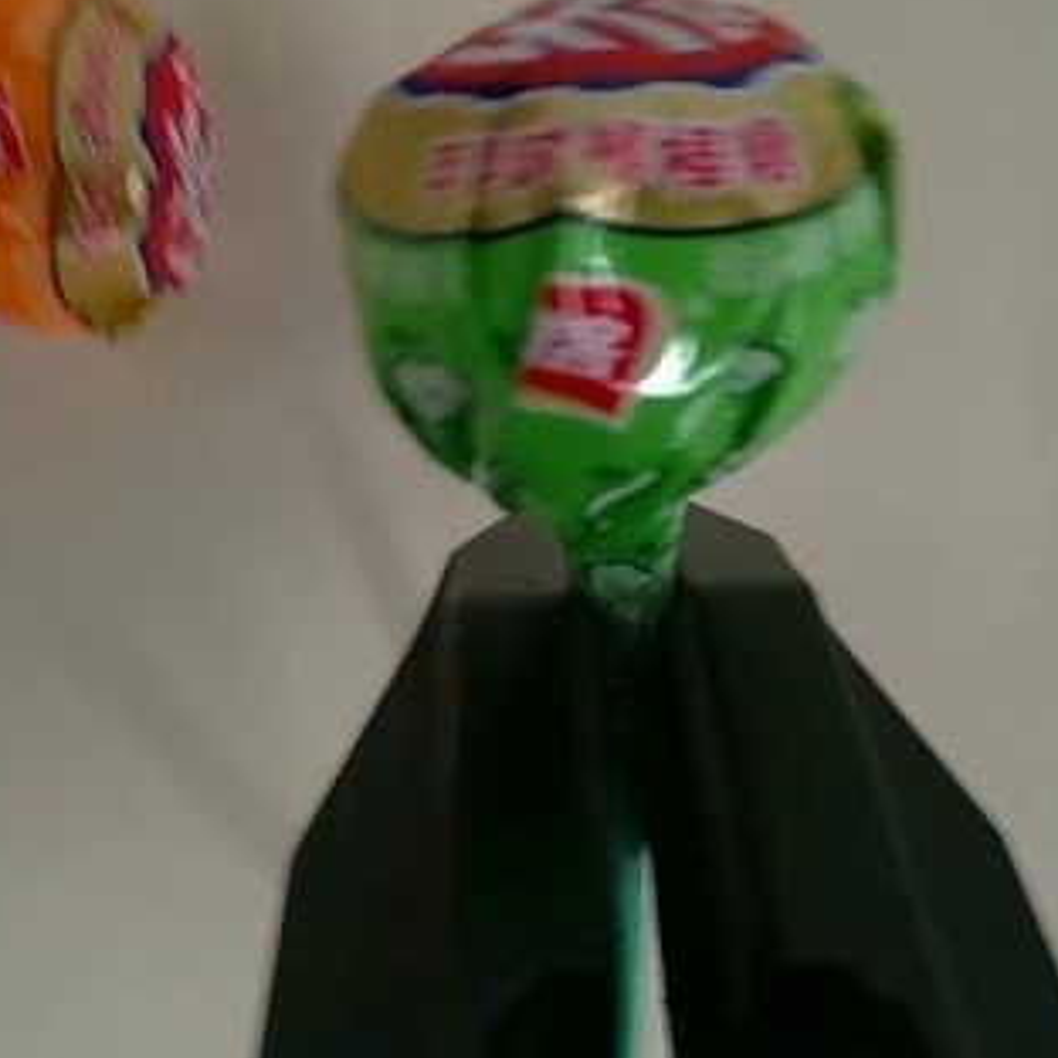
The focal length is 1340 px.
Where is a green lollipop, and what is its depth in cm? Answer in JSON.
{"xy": [615, 283], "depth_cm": 6.8}
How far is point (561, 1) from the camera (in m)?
0.08
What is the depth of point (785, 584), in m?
0.08
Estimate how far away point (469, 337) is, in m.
0.07
